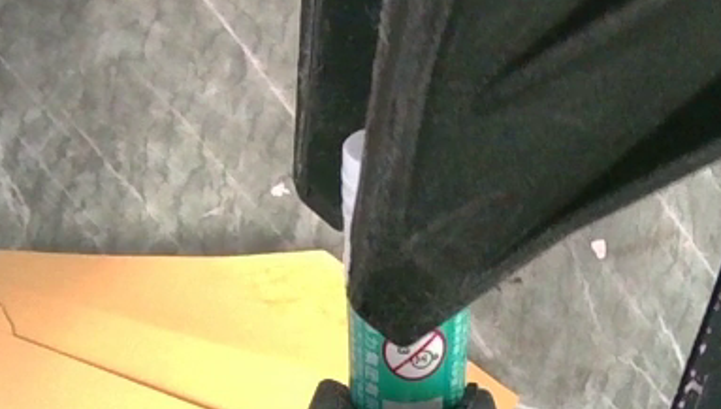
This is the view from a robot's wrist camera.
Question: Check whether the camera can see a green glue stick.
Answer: yep

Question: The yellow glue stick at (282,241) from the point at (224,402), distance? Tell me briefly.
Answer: I don't see the yellow glue stick anywhere in the frame.

